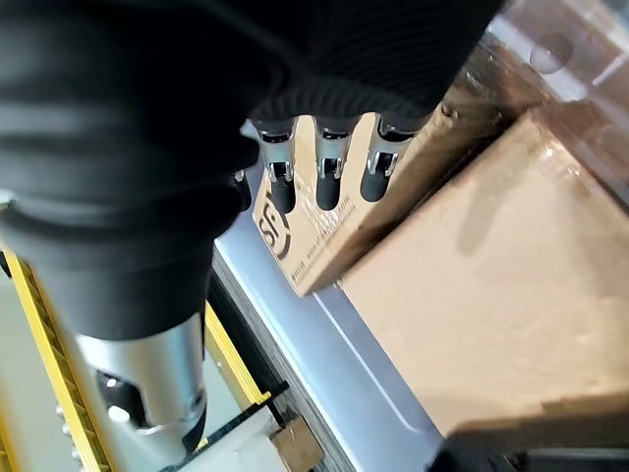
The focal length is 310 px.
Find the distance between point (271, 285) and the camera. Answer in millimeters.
402 millimeters

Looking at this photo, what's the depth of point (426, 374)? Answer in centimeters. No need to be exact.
31 centimeters

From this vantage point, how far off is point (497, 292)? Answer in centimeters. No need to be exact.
23 centimeters

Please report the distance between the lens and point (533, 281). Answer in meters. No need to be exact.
0.21 meters

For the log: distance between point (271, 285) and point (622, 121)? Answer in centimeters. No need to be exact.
34 centimeters

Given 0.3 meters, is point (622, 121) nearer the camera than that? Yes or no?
Yes

